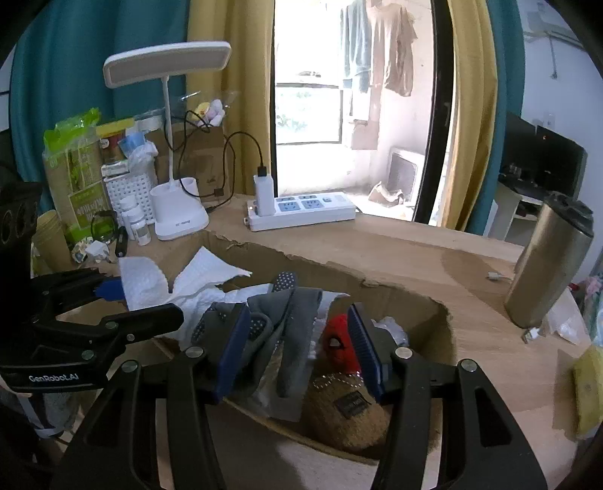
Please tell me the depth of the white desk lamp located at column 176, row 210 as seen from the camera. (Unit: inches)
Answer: 14.9 in.
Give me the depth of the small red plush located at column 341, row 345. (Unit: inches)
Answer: 5.7 in.
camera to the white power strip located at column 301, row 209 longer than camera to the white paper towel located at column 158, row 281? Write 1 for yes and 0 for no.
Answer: 1
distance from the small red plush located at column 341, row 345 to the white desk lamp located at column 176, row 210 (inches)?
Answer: 14.4 in.
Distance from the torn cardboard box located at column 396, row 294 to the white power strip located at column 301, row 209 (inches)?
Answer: 9.7 in.
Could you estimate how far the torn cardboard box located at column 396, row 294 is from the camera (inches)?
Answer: 6.8 in.
